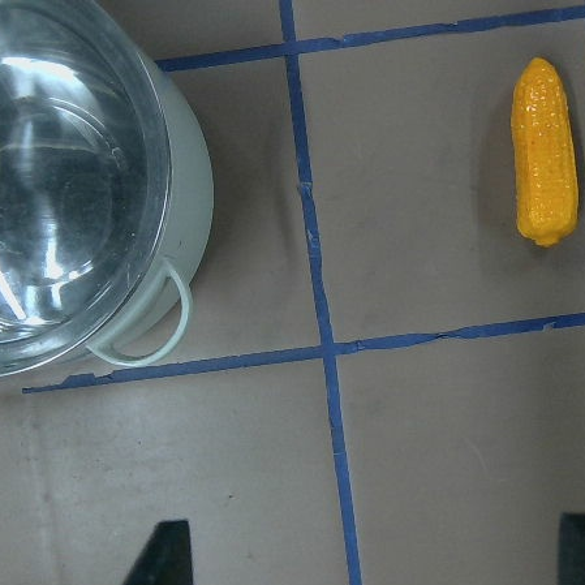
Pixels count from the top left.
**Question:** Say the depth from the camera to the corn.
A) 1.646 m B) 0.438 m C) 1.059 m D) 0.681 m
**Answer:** B

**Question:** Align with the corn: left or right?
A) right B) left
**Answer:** A

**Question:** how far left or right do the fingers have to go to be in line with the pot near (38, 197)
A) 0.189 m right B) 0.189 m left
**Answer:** B

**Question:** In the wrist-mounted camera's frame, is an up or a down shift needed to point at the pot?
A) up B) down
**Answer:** A

